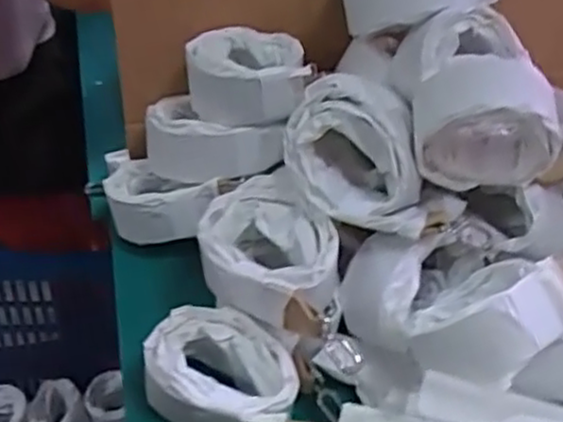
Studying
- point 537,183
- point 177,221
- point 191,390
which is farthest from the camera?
point 177,221

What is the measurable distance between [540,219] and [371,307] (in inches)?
5.42

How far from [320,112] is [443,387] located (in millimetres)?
202

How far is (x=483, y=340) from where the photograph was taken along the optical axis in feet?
1.455

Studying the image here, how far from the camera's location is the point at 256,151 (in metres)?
0.614

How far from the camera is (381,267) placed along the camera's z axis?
525 millimetres

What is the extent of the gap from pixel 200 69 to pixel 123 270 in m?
0.192

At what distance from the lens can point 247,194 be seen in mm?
548

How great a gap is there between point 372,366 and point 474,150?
0.173m

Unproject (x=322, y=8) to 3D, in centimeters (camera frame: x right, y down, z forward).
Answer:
(3.6, -18.0, 65.3)

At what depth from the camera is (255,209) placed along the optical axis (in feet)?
1.782

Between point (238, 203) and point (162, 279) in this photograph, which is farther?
point (162, 279)

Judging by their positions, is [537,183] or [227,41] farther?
[227,41]

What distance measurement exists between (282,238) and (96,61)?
0.412m

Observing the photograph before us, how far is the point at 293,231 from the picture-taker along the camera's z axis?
0.538 m

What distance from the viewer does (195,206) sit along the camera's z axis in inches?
22.97

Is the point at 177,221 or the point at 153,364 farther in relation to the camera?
the point at 177,221

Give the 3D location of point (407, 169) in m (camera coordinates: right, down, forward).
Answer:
(0.088, -0.029, 0.518)

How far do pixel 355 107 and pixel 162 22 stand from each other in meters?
0.197

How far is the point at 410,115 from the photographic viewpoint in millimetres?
559

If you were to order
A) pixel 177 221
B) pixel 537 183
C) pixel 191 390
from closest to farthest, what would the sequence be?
pixel 191 390 < pixel 537 183 < pixel 177 221

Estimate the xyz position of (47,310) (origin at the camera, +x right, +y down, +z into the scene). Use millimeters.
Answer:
(-354, 150, 1104)

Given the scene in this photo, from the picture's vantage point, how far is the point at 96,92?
864 mm
